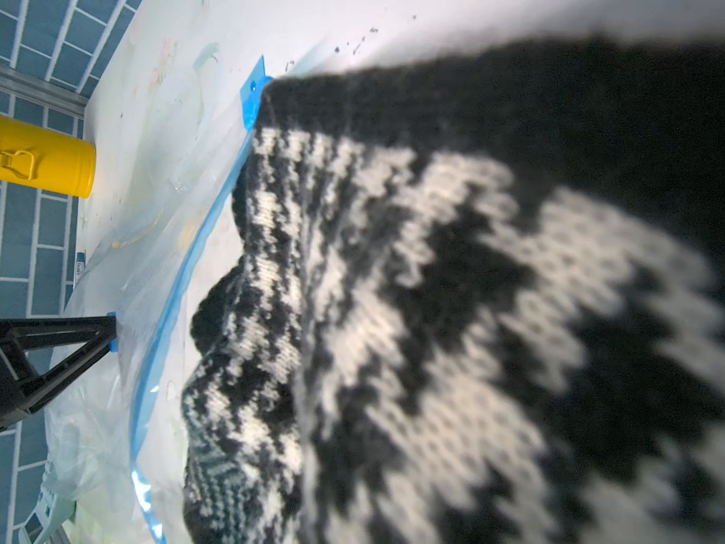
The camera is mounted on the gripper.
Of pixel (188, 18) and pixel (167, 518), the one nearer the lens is pixel (167, 518).
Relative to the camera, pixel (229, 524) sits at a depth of 8.1 centimeters.
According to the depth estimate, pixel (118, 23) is 51.4 centimeters from the camera.
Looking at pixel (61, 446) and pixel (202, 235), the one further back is pixel (61, 446).
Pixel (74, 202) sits 66.6 centimeters from the camera.
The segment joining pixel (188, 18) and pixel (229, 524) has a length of 40.3 centimeters.
